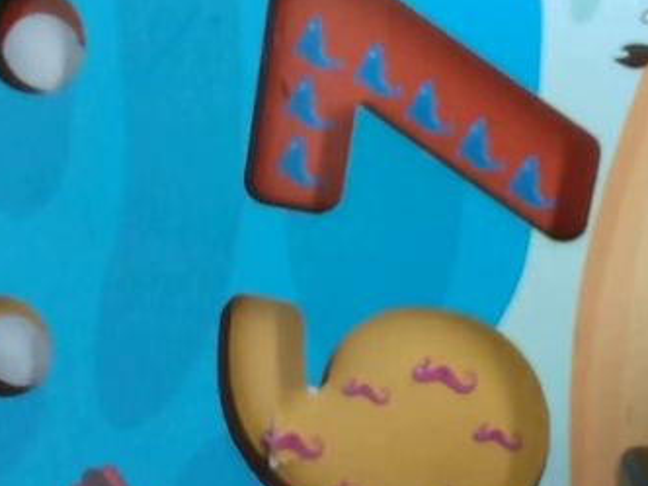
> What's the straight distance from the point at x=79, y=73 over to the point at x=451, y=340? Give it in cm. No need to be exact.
5 cm
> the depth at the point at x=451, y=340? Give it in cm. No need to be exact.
13 cm
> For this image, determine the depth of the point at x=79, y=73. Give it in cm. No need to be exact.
13 cm
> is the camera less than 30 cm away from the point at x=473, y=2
Yes
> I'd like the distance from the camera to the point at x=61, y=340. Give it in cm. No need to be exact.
14 cm
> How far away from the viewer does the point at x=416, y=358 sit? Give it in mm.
133 mm
